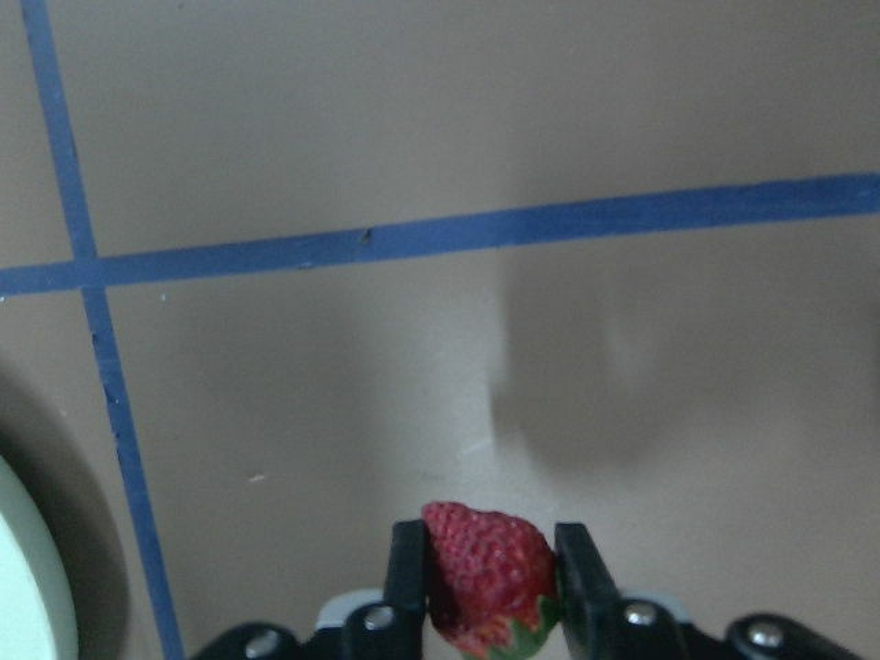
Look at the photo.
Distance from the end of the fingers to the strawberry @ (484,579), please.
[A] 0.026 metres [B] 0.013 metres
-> A
